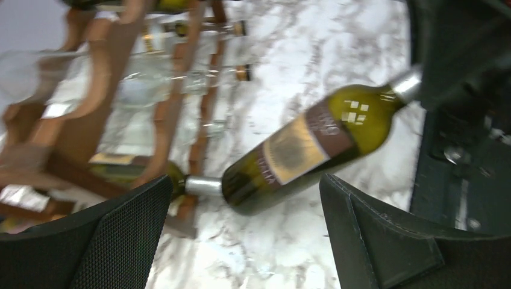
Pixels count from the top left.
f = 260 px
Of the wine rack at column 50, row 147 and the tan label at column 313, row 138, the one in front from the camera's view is the wine rack.
